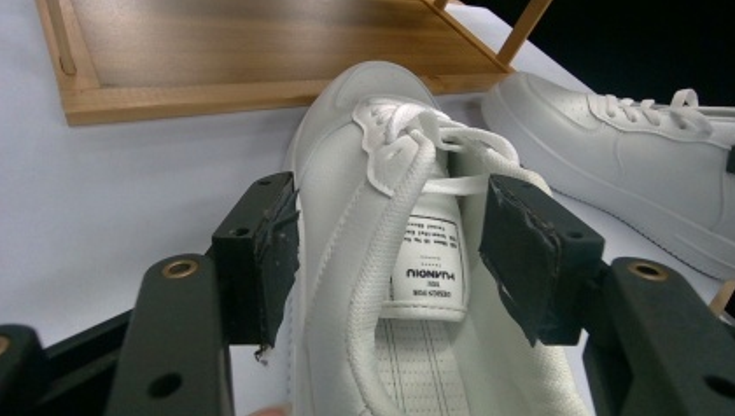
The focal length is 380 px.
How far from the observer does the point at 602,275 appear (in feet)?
0.253

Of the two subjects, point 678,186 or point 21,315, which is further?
point 678,186

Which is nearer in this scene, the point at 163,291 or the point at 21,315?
the point at 163,291

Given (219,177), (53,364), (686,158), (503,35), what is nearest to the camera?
(53,364)

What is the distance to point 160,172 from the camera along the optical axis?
0.682ft

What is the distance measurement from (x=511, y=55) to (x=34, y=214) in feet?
1.583

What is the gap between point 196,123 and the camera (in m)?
0.242

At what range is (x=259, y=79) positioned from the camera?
288 millimetres

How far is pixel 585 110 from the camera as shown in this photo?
0.299 m

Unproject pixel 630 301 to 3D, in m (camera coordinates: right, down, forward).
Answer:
(0.044, 0.016, 0.064)

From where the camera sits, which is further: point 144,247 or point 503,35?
point 503,35

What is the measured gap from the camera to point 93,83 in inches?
8.79

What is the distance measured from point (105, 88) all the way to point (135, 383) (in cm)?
23.6

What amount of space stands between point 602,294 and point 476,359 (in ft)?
0.324

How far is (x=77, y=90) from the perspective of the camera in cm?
21.5

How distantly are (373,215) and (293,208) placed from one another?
28 millimetres

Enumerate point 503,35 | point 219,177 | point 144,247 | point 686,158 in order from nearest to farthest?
point 144,247 < point 219,177 < point 686,158 < point 503,35

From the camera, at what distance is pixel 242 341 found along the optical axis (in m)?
0.082

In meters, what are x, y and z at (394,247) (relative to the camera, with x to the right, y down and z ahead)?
(0.008, 0.012, 0.114)

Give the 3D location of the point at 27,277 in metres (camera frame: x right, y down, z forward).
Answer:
(-0.139, 0.028, 0.153)

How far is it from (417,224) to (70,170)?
17.6 centimetres

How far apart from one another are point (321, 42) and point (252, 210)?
1.041 ft

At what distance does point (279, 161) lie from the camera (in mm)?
245
